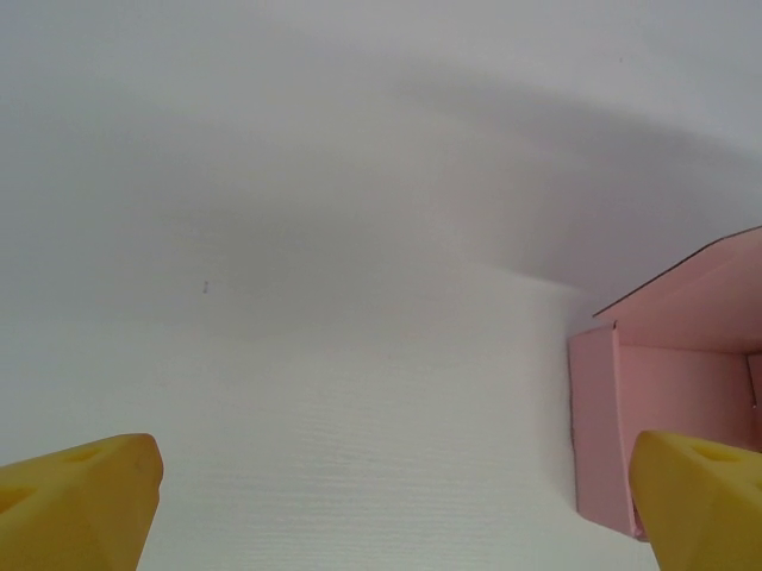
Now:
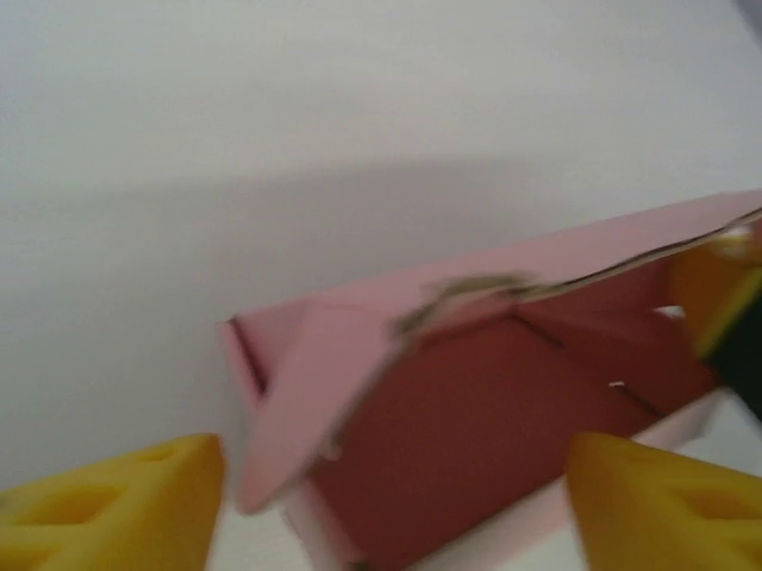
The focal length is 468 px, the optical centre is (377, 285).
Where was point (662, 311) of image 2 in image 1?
out of view
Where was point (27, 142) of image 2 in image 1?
[484, 159]
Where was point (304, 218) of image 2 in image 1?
[627, 261]
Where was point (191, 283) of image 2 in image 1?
[556, 283]
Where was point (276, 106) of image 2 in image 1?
[623, 173]
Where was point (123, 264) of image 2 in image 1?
[522, 257]
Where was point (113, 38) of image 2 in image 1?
[535, 98]
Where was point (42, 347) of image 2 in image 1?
[477, 294]
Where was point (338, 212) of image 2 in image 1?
[649, 264]
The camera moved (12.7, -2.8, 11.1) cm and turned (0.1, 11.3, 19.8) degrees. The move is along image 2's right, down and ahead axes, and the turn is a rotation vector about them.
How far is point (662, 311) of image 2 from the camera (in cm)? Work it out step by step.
In image 1: out of view, so can't triangulate
Depth by eye ≈ 14.3 cm
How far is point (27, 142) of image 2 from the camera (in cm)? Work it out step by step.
In image 1: (484, 159)
Lens distortion: small
Corrected for the turn = (484, 159) rotated by (-0.1, -11.3, -19.8) degrees = (344, 149)
Disparity in x = 344 − 27 = 317 px
Pixels from centre = 344 − 377 = -33 px
Depth = (focal length × move right − pixels from centre × move ahead) ÷ disparity = (468 × 12.7 − (-33) × 11.1) ÷ 317 = (5943.6 − (-366.3)) ÷ 317 = 6309.9 ÷ 317 = 19.9 cm
